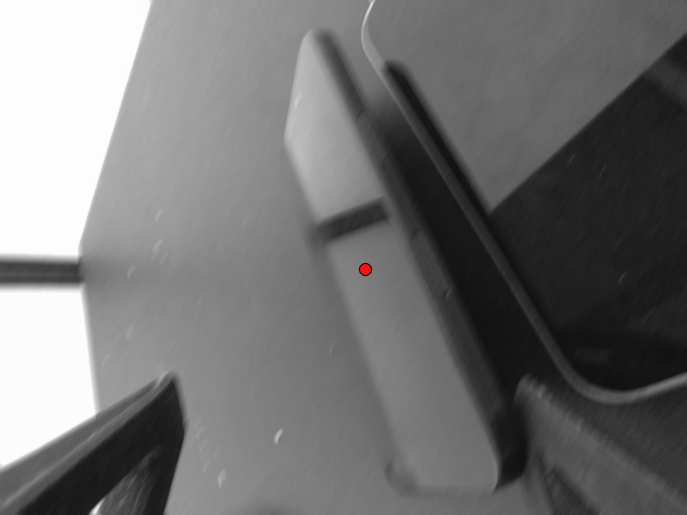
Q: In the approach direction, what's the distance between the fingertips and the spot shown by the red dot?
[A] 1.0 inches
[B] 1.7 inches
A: B
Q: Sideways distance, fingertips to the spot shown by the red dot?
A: right by 0.2 inches
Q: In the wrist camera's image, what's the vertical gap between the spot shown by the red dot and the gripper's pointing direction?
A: up by 0.5 inches
